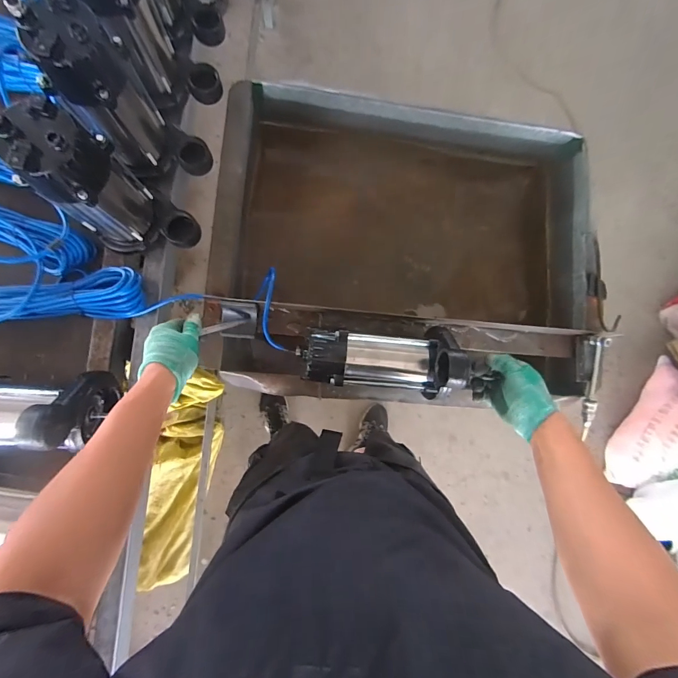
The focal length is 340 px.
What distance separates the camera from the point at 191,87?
1.904 ft

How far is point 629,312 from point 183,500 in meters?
2.06

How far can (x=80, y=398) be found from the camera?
1.537 ft

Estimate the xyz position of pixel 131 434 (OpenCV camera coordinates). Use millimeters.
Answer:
(-230, 106, 379)

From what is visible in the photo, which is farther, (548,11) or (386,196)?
(548,11)

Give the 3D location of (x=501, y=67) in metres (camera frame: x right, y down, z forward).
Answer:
(0.711, -1.189, 1.496)

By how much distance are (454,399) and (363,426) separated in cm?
74.7

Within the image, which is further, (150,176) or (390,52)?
(390,52)

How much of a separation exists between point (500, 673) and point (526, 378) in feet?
1.24

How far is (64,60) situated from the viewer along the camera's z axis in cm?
37.5

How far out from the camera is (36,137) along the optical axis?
375 mm

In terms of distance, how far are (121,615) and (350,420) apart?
896 mm

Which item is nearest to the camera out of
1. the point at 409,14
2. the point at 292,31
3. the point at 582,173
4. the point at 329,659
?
the point at 329,659

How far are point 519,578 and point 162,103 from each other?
1.84 meters

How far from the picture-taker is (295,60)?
1483mm

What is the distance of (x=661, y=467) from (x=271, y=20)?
2.33 metres

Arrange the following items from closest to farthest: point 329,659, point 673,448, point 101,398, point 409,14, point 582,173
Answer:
point 329,659
point 101,398
point 582,173
point 673,448
point 409,14

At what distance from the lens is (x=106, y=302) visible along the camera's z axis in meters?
0.55

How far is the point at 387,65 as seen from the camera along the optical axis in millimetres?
1608

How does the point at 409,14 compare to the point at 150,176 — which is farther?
the point at 409,14

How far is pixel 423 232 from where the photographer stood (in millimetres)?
815

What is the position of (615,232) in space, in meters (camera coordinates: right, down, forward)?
(1.221, -0.470, 1.512)

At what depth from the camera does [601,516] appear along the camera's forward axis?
0.39m
